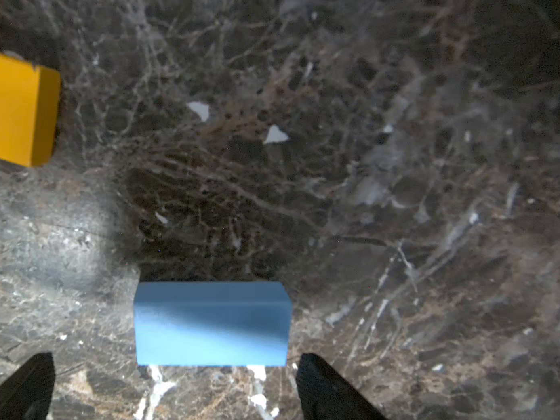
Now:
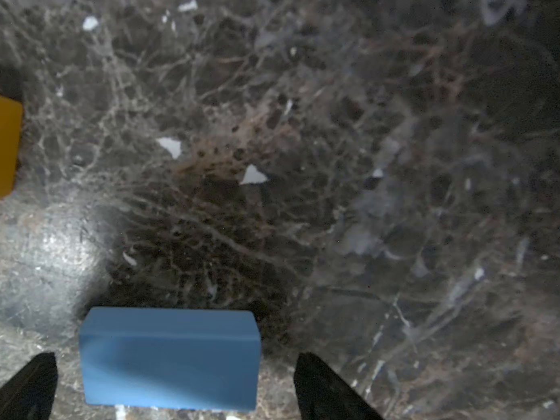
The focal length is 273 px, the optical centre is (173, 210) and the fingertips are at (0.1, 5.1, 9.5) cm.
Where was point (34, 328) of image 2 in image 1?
[72, 286]
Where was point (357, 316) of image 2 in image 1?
[366, 261]
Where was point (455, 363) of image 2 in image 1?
[449, 299]
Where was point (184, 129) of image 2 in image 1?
[212, 93]
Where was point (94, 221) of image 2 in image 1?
[128, 183]
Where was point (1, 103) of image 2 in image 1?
[46, 72]
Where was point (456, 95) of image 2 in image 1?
[461, 54]
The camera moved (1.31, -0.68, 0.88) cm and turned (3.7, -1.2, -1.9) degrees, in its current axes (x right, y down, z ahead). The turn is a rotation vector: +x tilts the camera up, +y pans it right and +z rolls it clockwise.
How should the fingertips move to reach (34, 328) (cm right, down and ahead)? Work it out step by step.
Match in image 1: (72, 286)
Lens distortion: small
Corrected for the turn = (72, 286) rotated by (-3.7, 1.2, 1.9) degrees = (74, 301)
Shift in x = 74 − 34 = 40 px
Pixels from centre = 74 − 173 = -99 px
Depth = (focal length × move right − pixels from centre × move ahead) / shift = (273 × 1.31 − (-99) × 0.88) / 40 = (357.63 − (-87.12)) / 40 = 444.75 / 40 = 11.1 cm
Right of the camera ≈ -5.7 cm
Down from the camera ≈ 4.5 cm
Offset = (right, down, depth) − fingertips = (-5.7, 4.5, 11.1) − (0.1, 5.1, 9.5) = (-5.8, -0.6, 1.6) cm
Would closing now pinch that exact spot? no
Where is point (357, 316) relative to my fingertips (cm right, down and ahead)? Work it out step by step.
Match in image 1: (366, 261)
Lens distortion: small, but non-square pixels can throw off triangulation
Estimated depth ≈ 9.9 cm
Right of the camera ≈ 6.7 cm
Down from the camera ≈ 3.6 cm
Offset = (right, down, depth) − fingertips = (6.7, 3.6, 9.9) − (0.1, 5.1, 9.5) = (6.6, -1.5, 0.4) cm
Would closing now pinch that exact spot? no
